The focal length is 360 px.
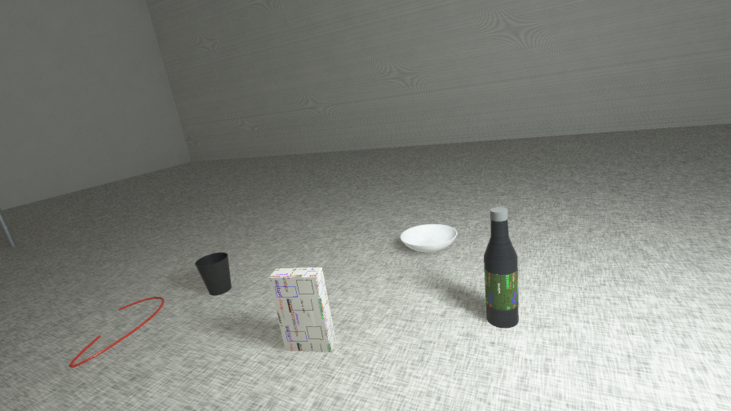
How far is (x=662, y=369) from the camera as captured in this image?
1.804 ft

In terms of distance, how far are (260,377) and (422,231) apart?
0.664 metres

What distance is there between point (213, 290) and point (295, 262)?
24.6cm

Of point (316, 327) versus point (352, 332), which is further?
point (352, 332)

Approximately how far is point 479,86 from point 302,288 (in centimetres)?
250.9

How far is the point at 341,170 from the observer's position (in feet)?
8.077

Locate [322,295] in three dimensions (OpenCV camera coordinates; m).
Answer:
(-0.080, 0.169, 0.674)

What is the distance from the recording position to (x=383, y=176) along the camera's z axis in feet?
6.923

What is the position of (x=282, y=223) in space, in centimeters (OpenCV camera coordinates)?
(-34.8, 7.7, 151.2)

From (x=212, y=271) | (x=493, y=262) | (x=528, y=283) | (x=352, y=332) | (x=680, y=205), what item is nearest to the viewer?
(x=493, y=262)

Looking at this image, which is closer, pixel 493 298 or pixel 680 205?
pixel 493 298

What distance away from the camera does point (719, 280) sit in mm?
738

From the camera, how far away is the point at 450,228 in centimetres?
110.7

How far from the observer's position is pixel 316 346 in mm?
698

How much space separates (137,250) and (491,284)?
1381 mm

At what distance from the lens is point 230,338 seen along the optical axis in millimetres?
785

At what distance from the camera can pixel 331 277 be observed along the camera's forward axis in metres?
0.988
